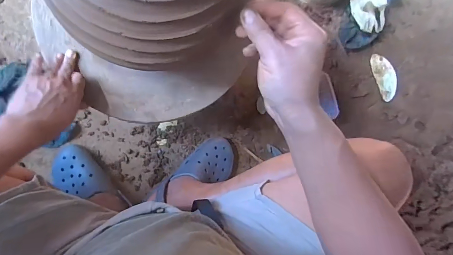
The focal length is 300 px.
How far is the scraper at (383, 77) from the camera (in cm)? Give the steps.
Endpoints: (373, 53), (391, 100)
Actual size ~ 14.8 cm
Size in the image = sqrt((391 - 373)**2 + (100 - 53)**2) = 50 px
Distance from the camera = focal length * actual size / size in the image = 300 * 14.8 / 50 = 88.8 cm
